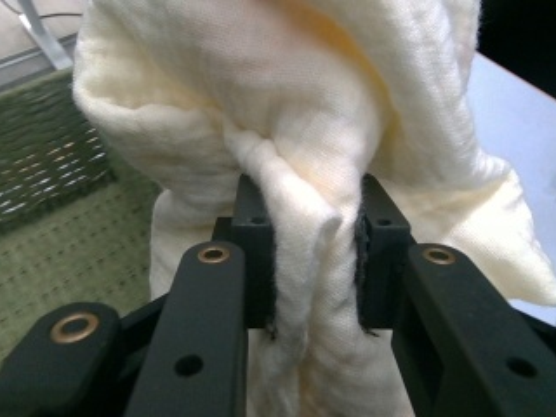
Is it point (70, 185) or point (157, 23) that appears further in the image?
point (70, 185)

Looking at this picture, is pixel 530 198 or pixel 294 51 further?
pixel 530 198

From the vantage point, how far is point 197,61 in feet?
0.30

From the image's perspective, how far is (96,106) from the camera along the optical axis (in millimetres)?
99

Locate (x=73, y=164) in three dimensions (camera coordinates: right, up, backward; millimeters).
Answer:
(-177, 39, -327)

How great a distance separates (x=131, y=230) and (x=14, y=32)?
1.66m

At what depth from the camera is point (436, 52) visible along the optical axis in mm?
85

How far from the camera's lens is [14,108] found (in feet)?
0.85

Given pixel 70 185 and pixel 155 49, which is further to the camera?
pixel 70 185

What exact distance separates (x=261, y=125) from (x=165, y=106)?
2.6cm

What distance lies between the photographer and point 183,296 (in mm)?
64

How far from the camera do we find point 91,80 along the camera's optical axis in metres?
0.10

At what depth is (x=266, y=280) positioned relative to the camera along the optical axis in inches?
3.39

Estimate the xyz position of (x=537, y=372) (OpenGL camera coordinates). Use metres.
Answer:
(0.035, -0.022, -0.050)

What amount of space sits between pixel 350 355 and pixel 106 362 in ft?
0.19

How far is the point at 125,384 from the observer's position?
0.06 meters

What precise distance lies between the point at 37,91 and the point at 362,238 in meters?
0.27
